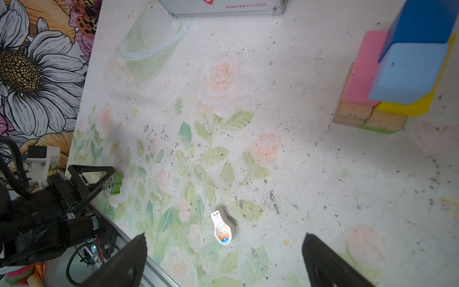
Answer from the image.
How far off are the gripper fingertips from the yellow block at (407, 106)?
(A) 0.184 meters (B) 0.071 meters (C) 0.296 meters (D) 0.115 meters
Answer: (A)
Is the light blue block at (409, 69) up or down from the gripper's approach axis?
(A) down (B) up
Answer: (B)
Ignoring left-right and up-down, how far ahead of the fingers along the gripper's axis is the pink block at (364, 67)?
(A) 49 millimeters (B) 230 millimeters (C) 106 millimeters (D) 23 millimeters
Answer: (C)
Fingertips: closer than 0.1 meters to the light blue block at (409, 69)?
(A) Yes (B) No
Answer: (B)
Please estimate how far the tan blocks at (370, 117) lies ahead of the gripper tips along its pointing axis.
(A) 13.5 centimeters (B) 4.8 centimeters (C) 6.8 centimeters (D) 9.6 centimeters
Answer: (D)
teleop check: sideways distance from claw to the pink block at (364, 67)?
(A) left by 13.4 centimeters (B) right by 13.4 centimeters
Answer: (B)
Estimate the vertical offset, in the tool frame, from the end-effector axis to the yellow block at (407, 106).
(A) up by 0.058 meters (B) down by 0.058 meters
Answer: (A)
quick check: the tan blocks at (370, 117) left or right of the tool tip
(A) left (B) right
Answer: (B)
